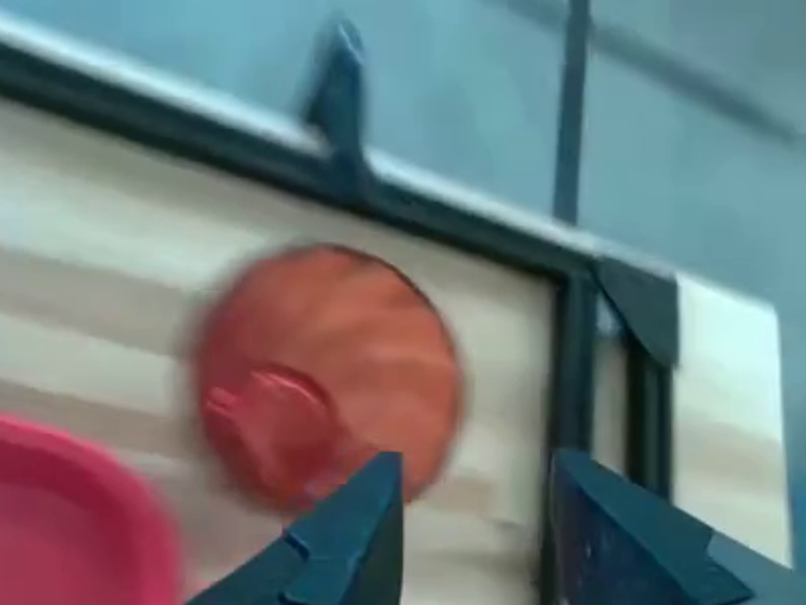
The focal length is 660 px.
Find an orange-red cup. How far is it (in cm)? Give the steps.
Position in the image: (327, 394)
Edges: (194, 393), (460, 360)
Size in the image = sqrt((460 - 194)^2 + (393 - 360)^2) = 268 px
Physical size: about 13.7 cm
Distance from the camera = focal length * physical size / size in the image = 660 * 13.7 / 268 = 33.7 cm
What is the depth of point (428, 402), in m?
0.343
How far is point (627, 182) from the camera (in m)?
1.690
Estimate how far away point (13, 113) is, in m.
0.309
